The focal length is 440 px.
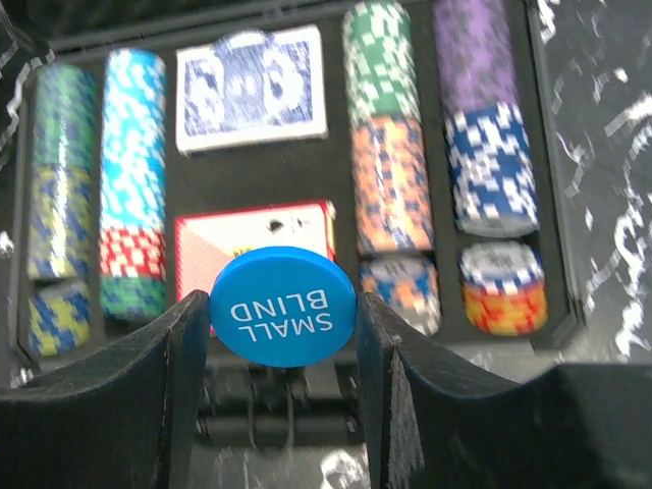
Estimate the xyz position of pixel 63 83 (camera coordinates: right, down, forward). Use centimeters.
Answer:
(-16.8, -10.3, 27.4)

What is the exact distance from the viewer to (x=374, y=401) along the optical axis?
0.388 ft

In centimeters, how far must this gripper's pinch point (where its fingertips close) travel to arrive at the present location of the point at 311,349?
2.0

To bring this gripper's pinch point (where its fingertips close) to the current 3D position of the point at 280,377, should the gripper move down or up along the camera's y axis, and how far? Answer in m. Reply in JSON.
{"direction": "down", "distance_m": 0.059}

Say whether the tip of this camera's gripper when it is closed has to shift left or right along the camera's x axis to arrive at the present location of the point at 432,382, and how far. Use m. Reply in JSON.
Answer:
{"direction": "right", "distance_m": 0.032}

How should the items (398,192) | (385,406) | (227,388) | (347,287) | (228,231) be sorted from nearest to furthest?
(385,406) < (347,287) < (398,192) < (228,231) < (227,388)

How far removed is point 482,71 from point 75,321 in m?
0.267

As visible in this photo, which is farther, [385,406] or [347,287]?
[347,287]

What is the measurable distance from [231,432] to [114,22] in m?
0.281

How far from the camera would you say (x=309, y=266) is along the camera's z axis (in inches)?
5.33

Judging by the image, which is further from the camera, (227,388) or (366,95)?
(227,388)

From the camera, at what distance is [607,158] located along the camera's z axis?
277 mm

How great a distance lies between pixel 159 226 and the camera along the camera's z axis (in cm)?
25.7

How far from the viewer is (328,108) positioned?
0.830 ft

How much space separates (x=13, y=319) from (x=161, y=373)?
0.781ft

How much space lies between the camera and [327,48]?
0.258 meters

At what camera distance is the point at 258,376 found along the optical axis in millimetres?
250

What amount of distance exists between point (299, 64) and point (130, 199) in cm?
12.5

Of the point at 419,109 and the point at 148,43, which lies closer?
the point at 419,109

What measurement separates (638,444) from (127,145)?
274 mm

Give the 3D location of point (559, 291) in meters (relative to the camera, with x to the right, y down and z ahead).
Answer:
(0.115, 0.023, 0.222)

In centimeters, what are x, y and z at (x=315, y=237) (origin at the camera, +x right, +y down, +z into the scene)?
(-0.6, -0.4, 23.6)

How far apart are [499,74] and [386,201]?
8.7 centimetres

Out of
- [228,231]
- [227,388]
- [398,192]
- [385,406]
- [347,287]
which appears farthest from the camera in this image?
[227,388]

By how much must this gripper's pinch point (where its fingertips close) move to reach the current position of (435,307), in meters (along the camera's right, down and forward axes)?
(0.070, 0.012, 0.076)

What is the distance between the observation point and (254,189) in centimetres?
25.4

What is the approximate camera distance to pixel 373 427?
0.119 metres
